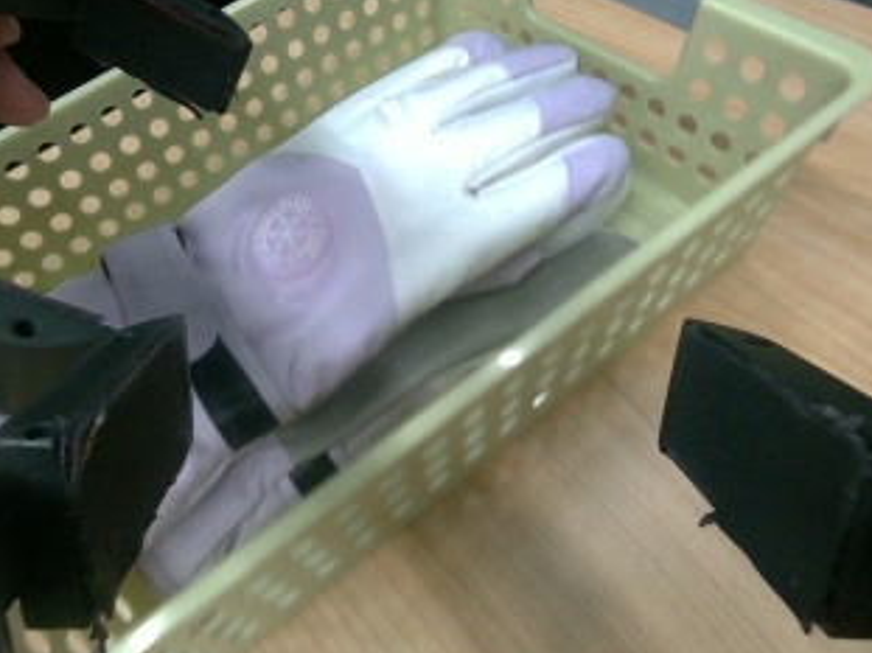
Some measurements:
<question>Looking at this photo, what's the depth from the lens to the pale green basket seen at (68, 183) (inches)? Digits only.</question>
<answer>10.3</answer>
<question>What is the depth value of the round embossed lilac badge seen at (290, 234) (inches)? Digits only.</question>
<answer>8.1</answer>
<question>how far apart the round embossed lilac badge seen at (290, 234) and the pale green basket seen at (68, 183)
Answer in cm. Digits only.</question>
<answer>12.1</answer>
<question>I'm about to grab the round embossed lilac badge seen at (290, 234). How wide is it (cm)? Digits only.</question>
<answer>2.6</answer>
